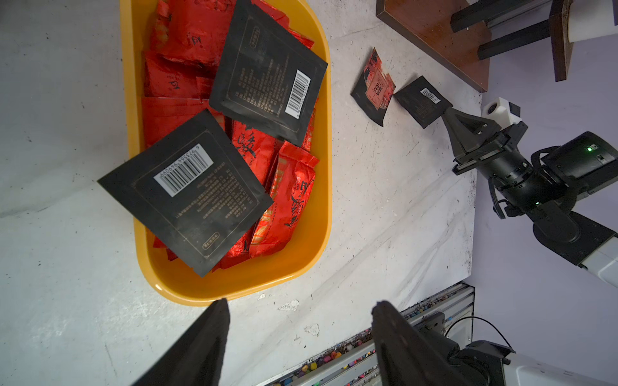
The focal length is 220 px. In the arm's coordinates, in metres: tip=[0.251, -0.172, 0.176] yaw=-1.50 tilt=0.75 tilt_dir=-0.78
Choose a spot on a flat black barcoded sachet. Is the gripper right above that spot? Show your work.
Flat black barcoded sachet: at (187, 190)
Where the gripper would land: (215, 242)
Offset right in the image ~ -0.034 m
Offset up in the image ~ 0.052 m
Image right, in the arm's axes = (cos(yaw), sin(yaw)) = (cos(-1.50), sin(-1.50)) = (0.071, -0.997)
Image up, in the arm's axes = (-sin(yaw), cos(yaw)) = (0.997, 0.071)
Move = offset right * image right + offset up * image up = -0.034 * (0.071, -0.997) + 0.052 * (0.997, 0.071) = (0.049, 0.038) m
New position = tip + move = (0.251, -0.172) + (0.049, 0.038) = (0.300, -0.134) m
Length of the move = sqrt(0.049**2 + 0.038**2) = 0.062 m
Lined up (within 0.02 m)? 0.062 >= 0.02, so no
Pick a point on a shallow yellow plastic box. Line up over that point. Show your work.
Shallow yellow plastic box: at (233, 284)
Where the gripper would land: (215, 242)
Offset right in the image ~ 0.002 m
Offset up in the image ~ -0.024 m
Image right, in the arm's axes = (cos(yaw), sin(yaw)) = (cos(-1.50), sin(-1.50)) = (0.071, -0.997)
Image up, in the arm's axes = (-sin(yaw), cos(yaw)) = (0.997, 0.071)
Move = offset right * image right + offset up * image up = 0.002 * (0.071, -0.997) + (-0.024) * (0.997, 0.071) = (-0.024, -0.004) m
New position = tip + move = (0.251, -0.172) + (-0.024, -0.004) = (0.227, -0.176) m
Length of the move = sqrt((-0.024)**2 + (-0.004)**2) = 0.024 m
Lined up before moving (within 0.02 m)? 0.024 >= 0.02, so no
